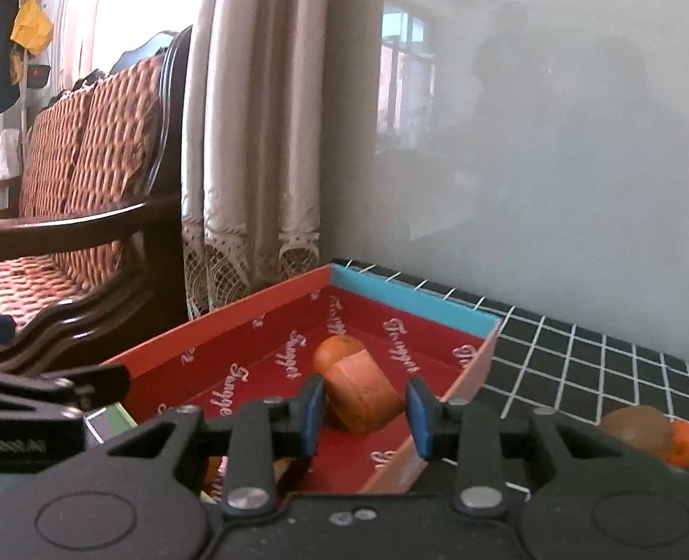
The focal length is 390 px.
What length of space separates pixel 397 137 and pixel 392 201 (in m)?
0.091

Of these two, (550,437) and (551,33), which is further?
(551,33)

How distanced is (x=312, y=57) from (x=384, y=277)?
32.3 centimetres

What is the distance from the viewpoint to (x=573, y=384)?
30.3 cm

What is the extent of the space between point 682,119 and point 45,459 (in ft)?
1.843

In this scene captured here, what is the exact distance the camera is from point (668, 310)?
0.355 meters

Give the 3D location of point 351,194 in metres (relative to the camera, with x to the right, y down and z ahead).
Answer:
(0.011, -0.129, 0.591)

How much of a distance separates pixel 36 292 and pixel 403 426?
0.908 metres

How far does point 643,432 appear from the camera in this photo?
0.181m

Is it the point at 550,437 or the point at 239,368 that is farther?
the point at 239,368

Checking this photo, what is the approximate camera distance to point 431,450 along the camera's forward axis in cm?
9.0

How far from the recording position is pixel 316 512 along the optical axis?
0.173ft

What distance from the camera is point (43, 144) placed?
3.899ft

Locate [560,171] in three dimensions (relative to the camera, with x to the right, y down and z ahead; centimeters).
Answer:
(25.2, -12.9, 40.5)

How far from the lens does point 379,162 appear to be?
1.802ft

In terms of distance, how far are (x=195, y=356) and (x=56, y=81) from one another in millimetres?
1923

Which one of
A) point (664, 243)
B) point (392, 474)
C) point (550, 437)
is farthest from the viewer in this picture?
point (664, 243)

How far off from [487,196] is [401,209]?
127 mm

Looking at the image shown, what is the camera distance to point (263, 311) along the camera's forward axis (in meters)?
0.317

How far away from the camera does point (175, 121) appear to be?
0.609 metres

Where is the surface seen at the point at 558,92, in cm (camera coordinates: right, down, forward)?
(24.6, -22.3, 37.9)

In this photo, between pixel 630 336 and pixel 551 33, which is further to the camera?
pixel 630 336

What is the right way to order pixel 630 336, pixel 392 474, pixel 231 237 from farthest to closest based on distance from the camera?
pixel 231 237 → pixel 630 336 → pixel 392 474
